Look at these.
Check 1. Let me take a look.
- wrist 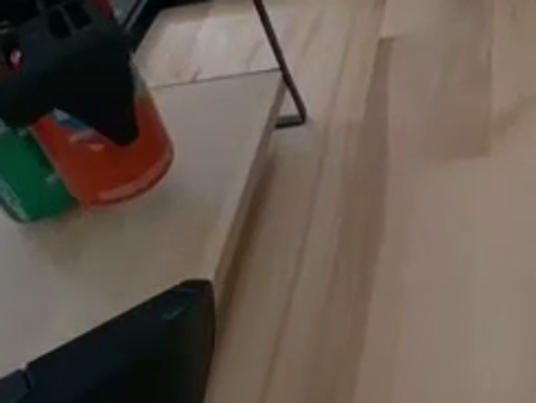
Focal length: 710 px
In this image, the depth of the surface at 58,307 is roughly 413 mm.
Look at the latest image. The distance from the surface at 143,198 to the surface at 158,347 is 374 mm.
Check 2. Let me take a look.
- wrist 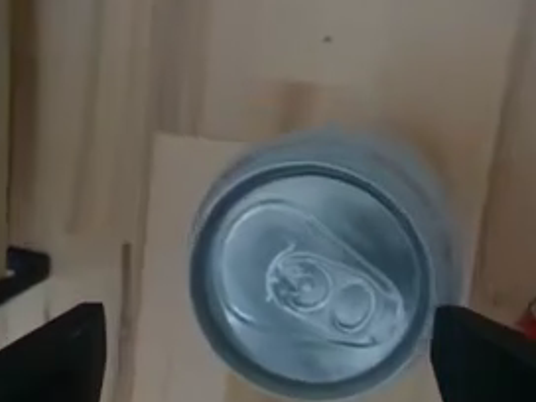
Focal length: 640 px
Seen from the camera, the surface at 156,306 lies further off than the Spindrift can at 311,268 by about 144 mm.
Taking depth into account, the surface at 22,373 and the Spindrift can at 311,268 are 76 mm apart.
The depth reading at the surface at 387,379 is 138 mm.
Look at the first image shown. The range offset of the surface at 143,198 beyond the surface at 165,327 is 366 mm.
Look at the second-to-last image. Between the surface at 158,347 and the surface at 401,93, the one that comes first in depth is the surface at 158,347.
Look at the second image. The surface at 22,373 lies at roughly 74 mm from the camera.
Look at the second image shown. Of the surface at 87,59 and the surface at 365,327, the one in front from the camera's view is the surface at 365,327.
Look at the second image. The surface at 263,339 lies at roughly 143 mm from the camera.
